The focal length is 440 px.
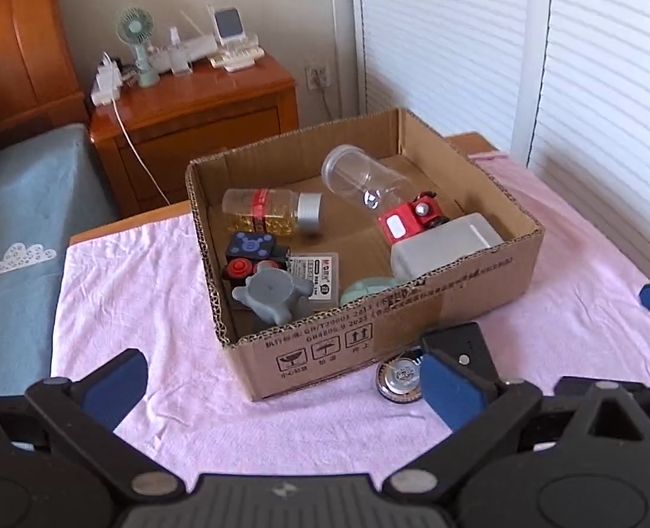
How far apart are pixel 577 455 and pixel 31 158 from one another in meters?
1.041

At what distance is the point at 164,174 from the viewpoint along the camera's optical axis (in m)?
0.934

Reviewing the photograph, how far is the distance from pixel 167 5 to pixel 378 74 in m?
0.653

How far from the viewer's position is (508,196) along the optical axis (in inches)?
13.26

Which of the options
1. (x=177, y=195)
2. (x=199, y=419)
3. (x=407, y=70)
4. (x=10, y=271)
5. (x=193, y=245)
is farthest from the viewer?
(x=407, y=70)

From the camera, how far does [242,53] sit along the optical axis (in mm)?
986

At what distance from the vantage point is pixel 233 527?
1.98 inches

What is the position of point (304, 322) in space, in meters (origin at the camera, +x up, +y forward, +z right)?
(-0.035, 0.263, -0.012)

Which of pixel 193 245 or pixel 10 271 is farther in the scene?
pixel 10 271

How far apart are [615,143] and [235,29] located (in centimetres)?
86.6

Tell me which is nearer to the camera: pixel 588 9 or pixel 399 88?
pixel 588 9

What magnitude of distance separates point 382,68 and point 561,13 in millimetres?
741

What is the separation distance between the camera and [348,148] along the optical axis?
425 mm

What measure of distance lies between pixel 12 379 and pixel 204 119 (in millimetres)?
669

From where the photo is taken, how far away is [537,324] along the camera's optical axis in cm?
33.7

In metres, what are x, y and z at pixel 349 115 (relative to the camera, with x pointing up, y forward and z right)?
(0.507, 1.454, 0.090)

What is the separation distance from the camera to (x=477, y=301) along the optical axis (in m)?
0.323

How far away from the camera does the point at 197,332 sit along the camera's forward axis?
0.357 m

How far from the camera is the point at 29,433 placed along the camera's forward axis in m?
0.076

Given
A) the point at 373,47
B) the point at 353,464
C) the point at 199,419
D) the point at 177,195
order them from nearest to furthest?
the point at 353,464
the point at 199,419
the point at 177,195
the point at 373,47

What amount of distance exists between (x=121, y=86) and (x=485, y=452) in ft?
3.815

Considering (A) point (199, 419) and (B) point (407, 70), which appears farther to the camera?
(B) point (407, 70)

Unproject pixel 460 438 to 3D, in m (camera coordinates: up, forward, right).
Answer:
(-0.032, 0.074, 0.025)
